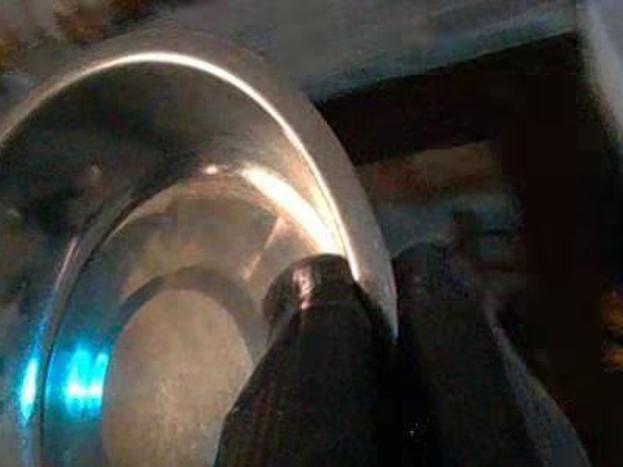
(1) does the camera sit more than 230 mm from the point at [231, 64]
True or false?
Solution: false
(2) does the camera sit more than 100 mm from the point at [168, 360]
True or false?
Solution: true
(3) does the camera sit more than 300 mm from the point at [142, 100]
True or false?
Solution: false
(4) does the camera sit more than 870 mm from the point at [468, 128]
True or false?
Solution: false
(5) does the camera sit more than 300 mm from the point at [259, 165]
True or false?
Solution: false
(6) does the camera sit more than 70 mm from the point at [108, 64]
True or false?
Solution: true
